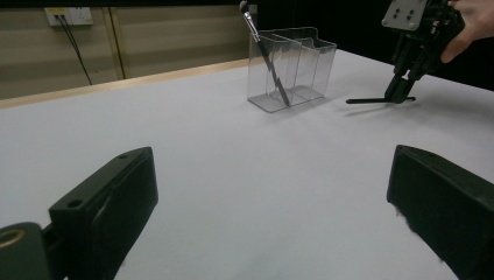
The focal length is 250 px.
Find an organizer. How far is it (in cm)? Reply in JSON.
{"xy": [301, 55], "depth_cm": 34.3}
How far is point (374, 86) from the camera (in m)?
0.482
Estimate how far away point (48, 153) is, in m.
0.264
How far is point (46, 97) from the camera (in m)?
0.419
